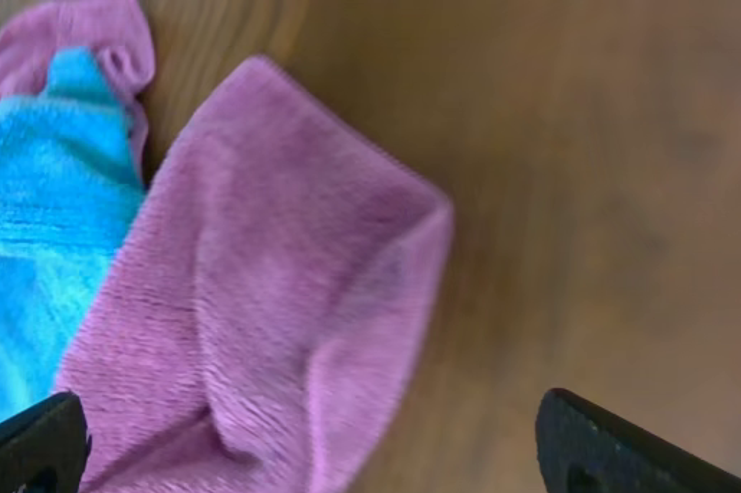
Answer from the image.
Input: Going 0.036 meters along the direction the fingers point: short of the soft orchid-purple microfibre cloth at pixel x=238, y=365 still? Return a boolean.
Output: true
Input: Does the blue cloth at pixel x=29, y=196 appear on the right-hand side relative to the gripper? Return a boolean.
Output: false
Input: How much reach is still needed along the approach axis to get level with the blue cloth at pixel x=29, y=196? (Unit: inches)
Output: around 5 inches
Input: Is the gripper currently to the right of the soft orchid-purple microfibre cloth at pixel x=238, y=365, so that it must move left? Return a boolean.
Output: true
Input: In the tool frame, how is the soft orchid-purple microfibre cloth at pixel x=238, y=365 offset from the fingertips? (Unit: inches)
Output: left: 1 inch / down: 2 inches / forward: 3 inches
